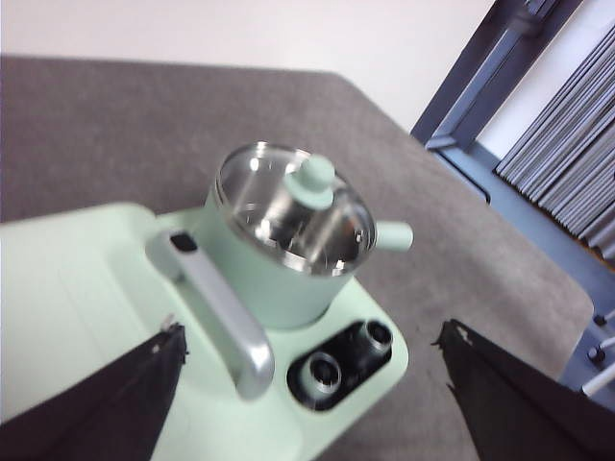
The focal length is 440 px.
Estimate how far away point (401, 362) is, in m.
0.438
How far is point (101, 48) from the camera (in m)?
0.678
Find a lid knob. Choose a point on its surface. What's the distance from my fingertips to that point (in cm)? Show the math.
Where the fingertips would meet: at (318, 335), depth ≈ 12.3 cm
Lid knob: at (308, 184), depth ≈ 37.1 cm
Ahead = object depth − fingertip depth = 37.1 − 12.3 = 24.8 cm
Right of the fingertips ≈ -0.6 cm
Down from the fingertips ≈ -6.9 cm
Straight-line distance = √(ahead² + right² + down²) = √(24.8² + (-0.6)² + (-6.9)²) = 25.7 cm
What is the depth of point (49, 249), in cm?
32.0
